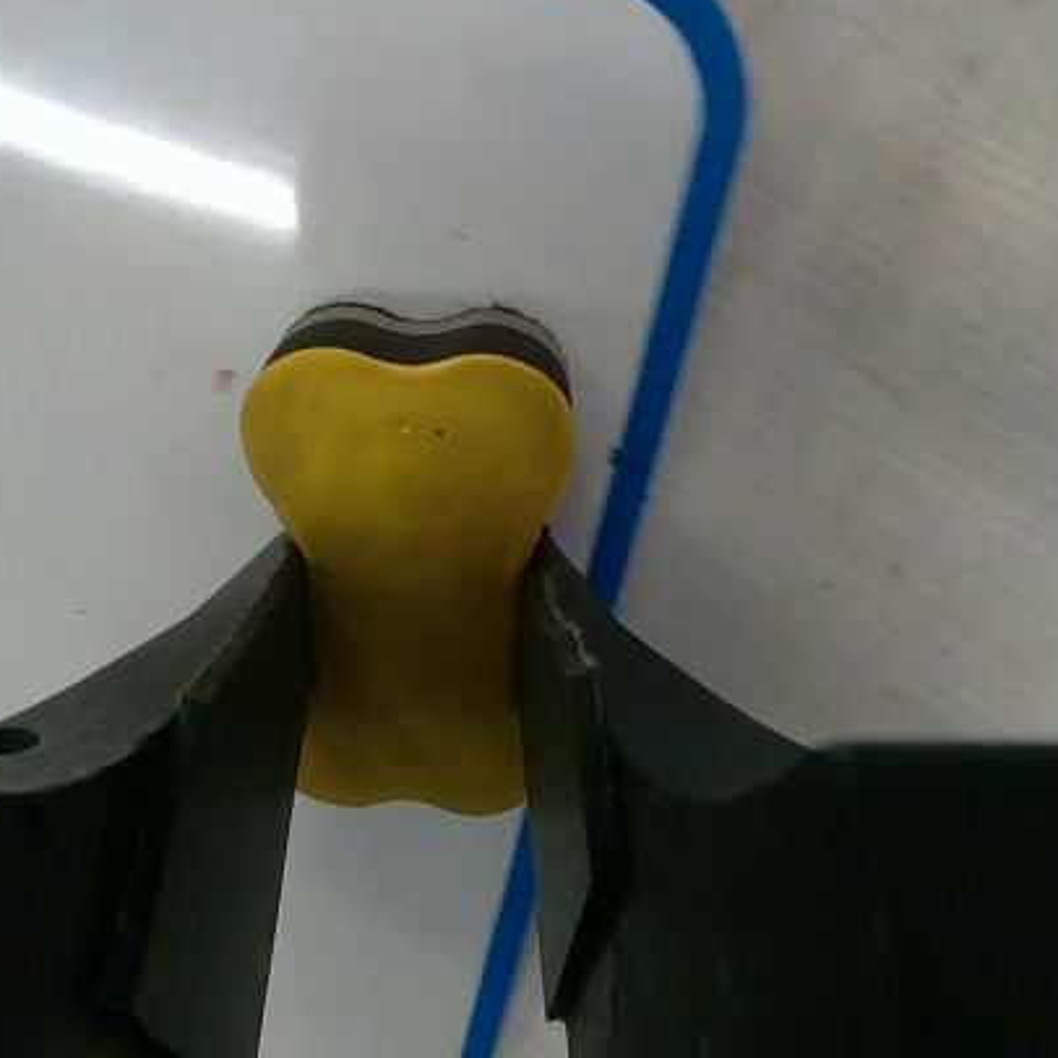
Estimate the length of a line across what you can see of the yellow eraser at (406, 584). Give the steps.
True span ~ 7.1 cm
Edge pixels: (402, 800), (411, 320)
Span in the image = sqrt((411 - 402)**2 + (800 - 320)**2) = 480 px
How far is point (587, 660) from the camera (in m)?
0.098
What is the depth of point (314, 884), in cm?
20.9
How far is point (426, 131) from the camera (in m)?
0.173
